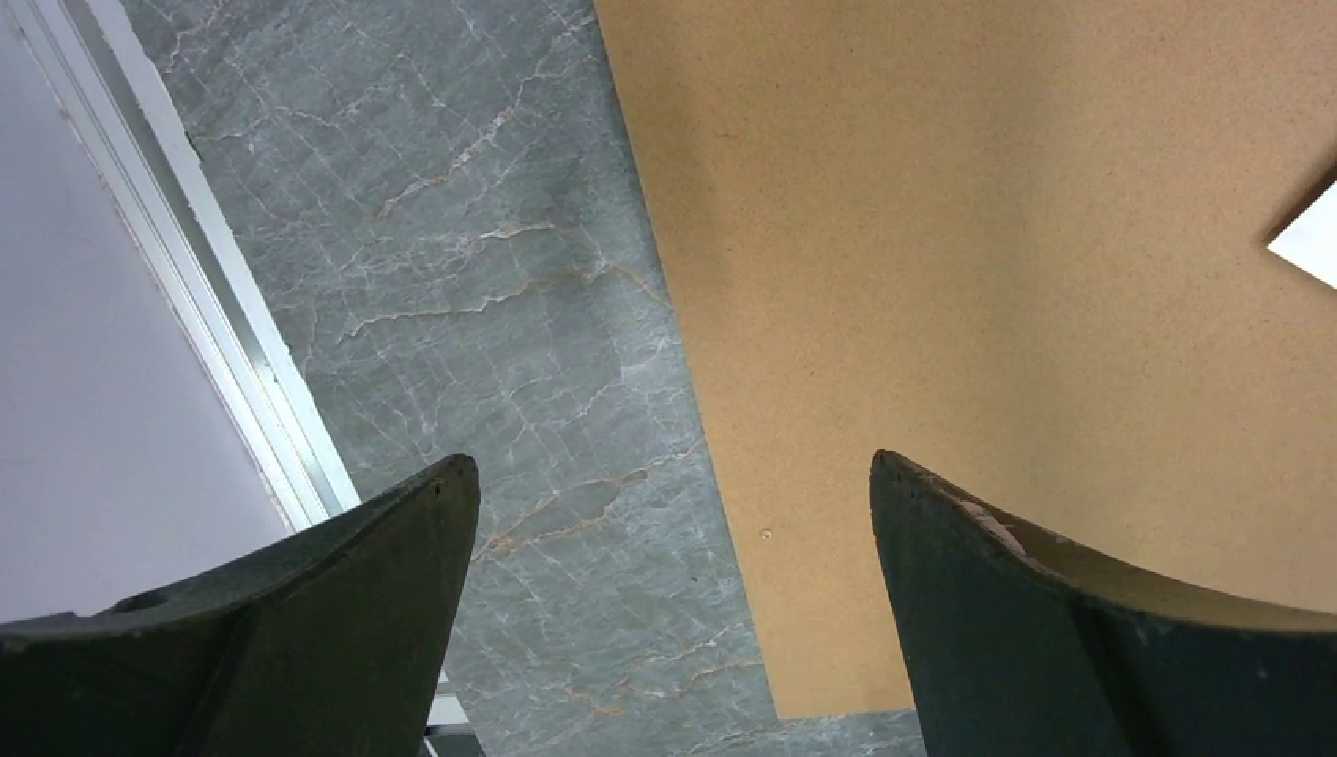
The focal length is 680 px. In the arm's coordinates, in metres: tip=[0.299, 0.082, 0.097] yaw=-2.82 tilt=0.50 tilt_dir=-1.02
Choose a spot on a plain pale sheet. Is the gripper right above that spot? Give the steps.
Plain pale sheet: pixel (976, 188)
Spot straight below the gripper: (703, 335)
Gap right in the picture ≈ 0.081 m
Gap up in the picture ≈ 0.049 m
Picture right, in the arm's axes = (cos(yaw), sin(yaw)) = (cos(-2.82), sin(-2.82)) = (-0.949, -0.316)
Picture up, in the arm's axes = (-sin(yaw), cos(yaw)) = (0.316, -0.949)
Move = gap right * picture right + gap up * picture up = 0.081 * (-0.949, -0.316) + 0.049 * (0.316, -0.949) = (-0.061, -0.072) m
New position = tip + move = (0.299, 0.082) + (-0.061, -0.072) = (0.238, 0.010) m
Distance to move = sqrt((-0.061)^2 + (-0.072)^2) = 0.094 m
Lined up (within 0.02 m)? 0.094 >= 0.02, so no
